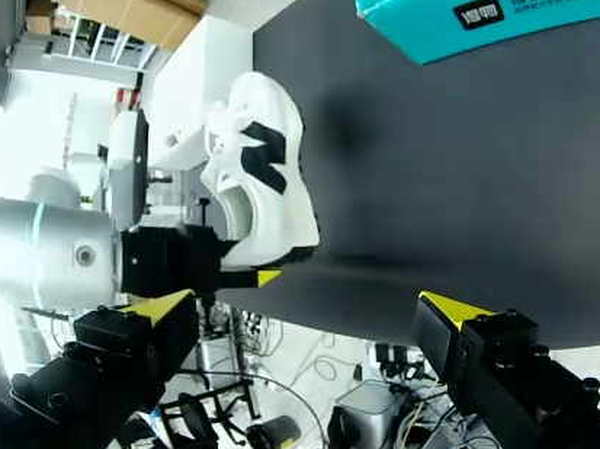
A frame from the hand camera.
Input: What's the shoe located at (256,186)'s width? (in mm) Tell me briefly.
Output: Width-wise, the shoe located at (256,186) comes in at 135 millimeters.
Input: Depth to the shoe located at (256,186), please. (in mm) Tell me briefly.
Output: Relative to the camera, the shoe located at (256,186) sits at a depth of 357 millimeters.
